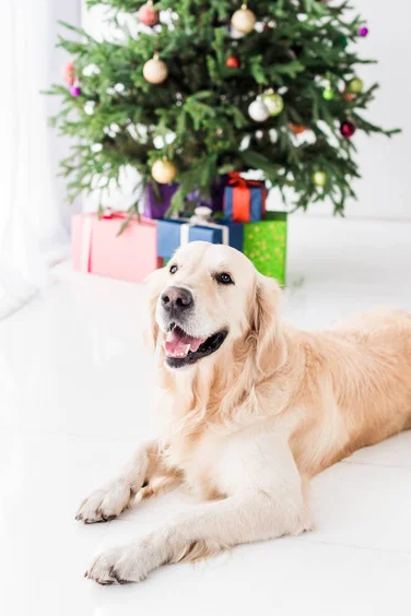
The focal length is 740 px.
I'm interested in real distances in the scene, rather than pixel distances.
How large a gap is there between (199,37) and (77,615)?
113 inches

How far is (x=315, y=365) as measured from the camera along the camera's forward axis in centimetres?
210

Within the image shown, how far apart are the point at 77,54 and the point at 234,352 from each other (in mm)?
2685

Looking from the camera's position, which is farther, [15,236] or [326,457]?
[15,236]

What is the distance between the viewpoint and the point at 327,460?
218 cm

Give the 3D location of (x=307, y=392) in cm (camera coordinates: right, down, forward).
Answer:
(28, 24, 204)

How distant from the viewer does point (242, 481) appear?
1.84m

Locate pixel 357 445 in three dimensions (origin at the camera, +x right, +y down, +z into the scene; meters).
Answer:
(0.48, 0.43, 2.30)

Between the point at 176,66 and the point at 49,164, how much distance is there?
1438 mm

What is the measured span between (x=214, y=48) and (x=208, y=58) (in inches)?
2.3

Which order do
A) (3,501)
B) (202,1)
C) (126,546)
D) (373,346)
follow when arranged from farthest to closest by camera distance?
(202,1), (373,346), (3,501), (126,546)

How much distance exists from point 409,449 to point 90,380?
1208 millimetres

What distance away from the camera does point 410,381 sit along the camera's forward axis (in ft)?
7.79

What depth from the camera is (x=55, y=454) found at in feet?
7.37

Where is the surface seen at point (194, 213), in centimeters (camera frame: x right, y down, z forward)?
(-6, -52, 406)

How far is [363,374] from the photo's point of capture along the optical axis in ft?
7.30

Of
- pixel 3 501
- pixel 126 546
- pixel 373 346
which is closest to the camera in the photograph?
pixel 126 546

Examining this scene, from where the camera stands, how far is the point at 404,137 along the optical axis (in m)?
6.13

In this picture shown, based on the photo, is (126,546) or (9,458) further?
(9,458)

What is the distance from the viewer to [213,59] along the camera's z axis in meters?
3.63

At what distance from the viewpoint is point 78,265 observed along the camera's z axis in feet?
14.8

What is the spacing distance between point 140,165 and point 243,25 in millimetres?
867

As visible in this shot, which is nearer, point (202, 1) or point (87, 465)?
point (87, 465)
